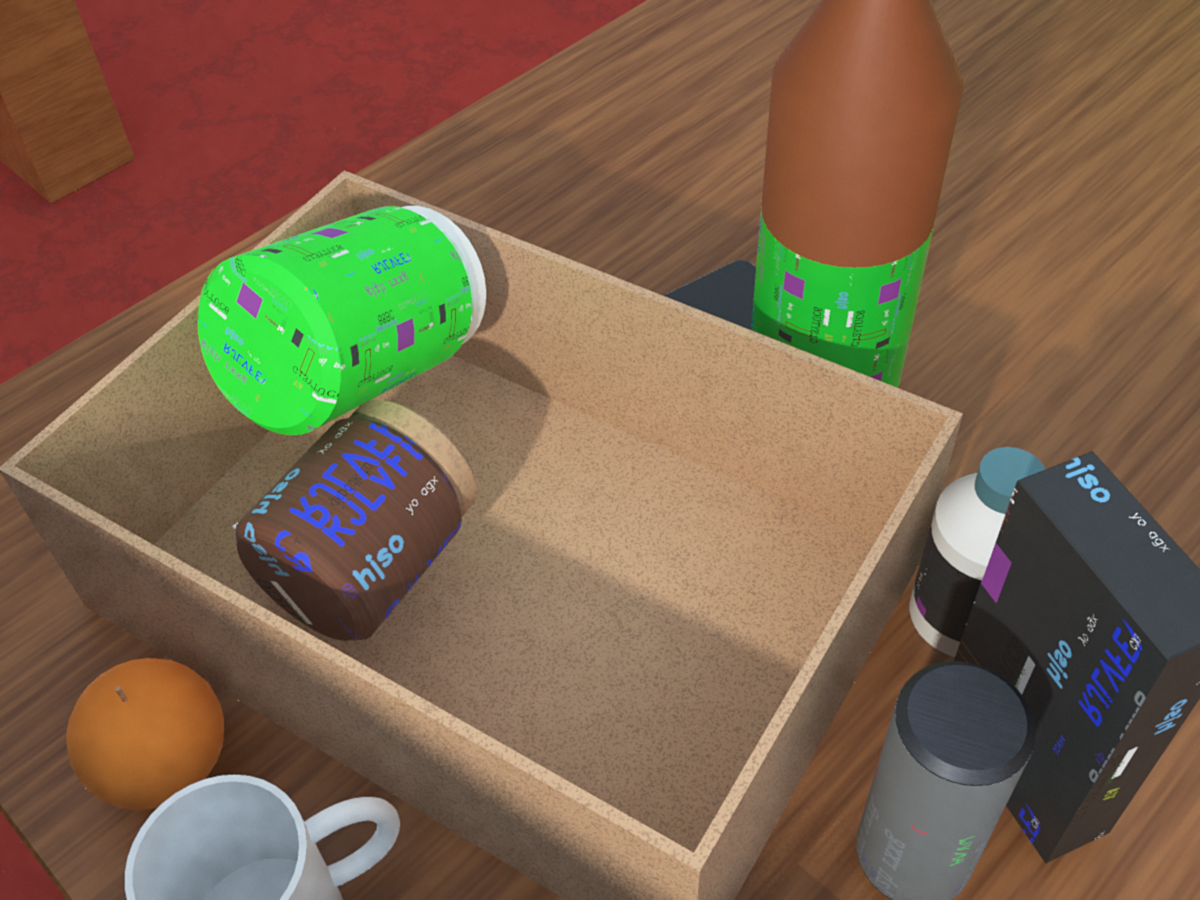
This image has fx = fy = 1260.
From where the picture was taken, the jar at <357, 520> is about 23.2 inches away.
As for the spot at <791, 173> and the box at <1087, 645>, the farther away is the spot at <791, 173>.
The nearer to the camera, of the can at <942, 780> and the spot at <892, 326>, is the can at <942, 780>.
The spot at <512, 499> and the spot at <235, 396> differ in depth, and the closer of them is the spot at <235, 396>.
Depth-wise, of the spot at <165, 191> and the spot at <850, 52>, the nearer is the spot at <850, 52>.
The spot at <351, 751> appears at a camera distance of 23.8 inches.
